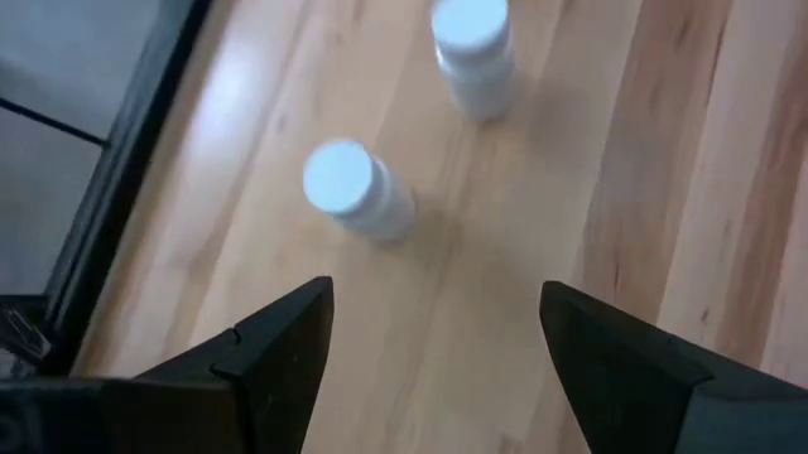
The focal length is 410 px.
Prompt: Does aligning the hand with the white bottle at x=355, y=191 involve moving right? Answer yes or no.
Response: no

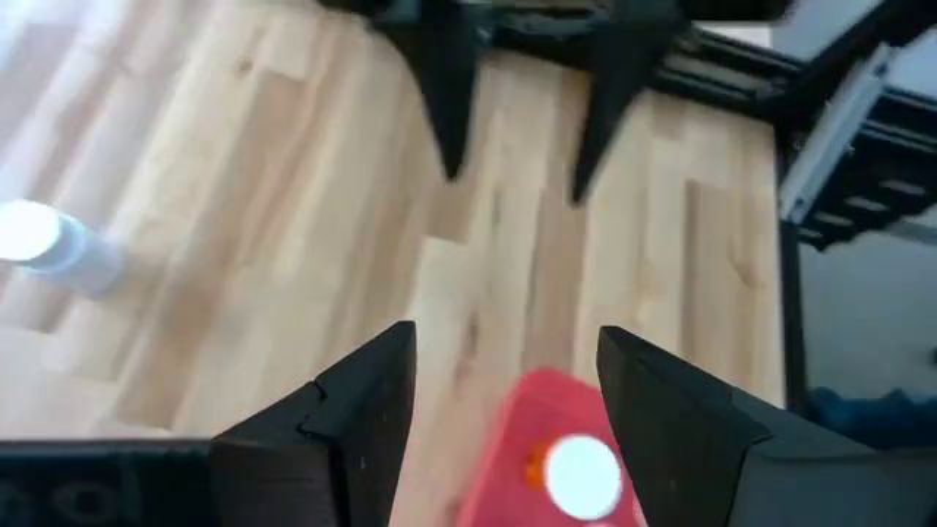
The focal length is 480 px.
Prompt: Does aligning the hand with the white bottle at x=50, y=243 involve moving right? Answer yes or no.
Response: no

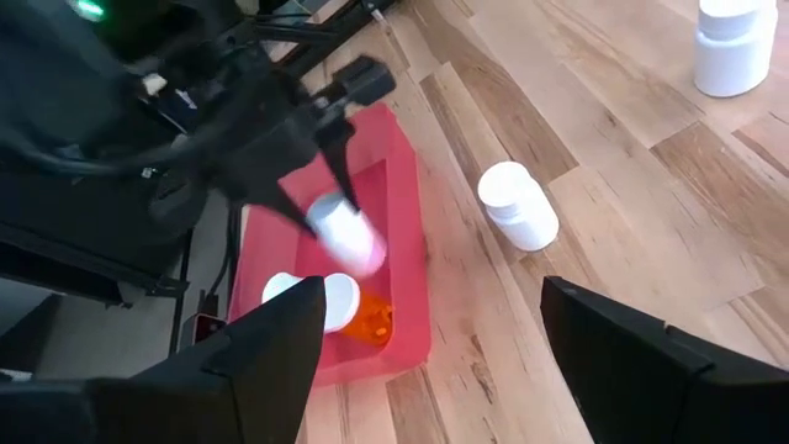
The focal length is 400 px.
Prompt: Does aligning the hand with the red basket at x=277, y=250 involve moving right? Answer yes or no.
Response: no

